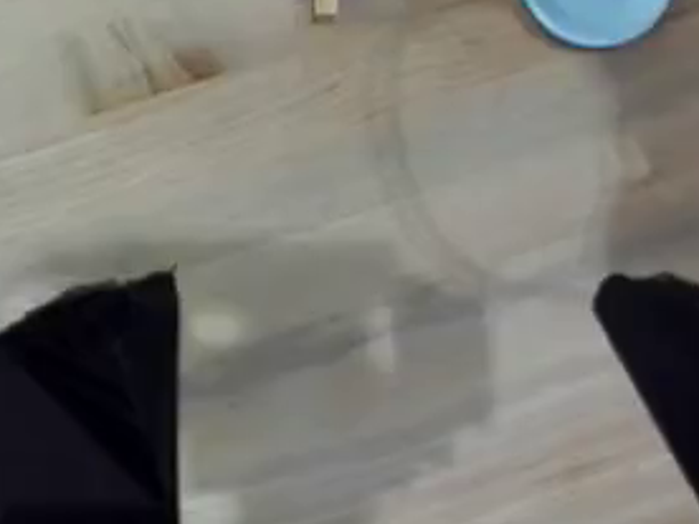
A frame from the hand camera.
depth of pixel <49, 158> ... 45.7 centimeters
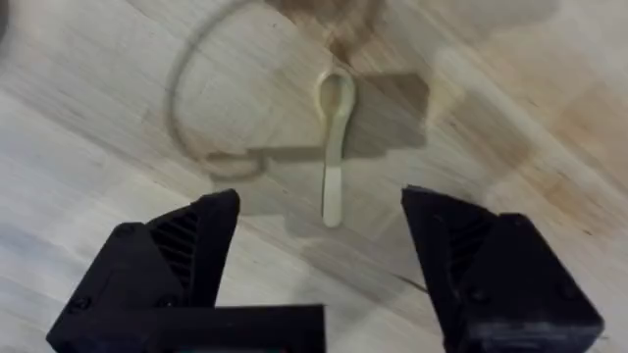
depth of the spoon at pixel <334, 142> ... 23.2 centimeters
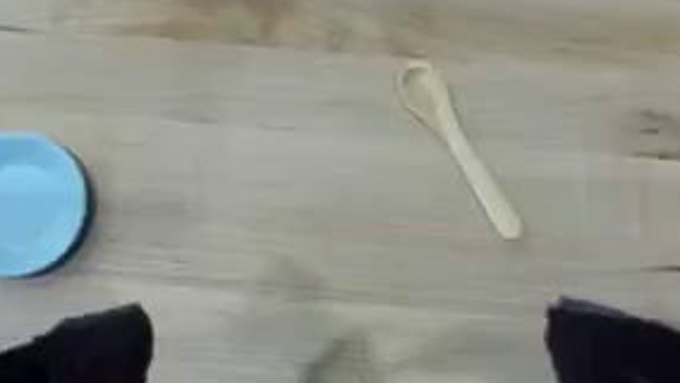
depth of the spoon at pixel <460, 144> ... 47.2 centimeters
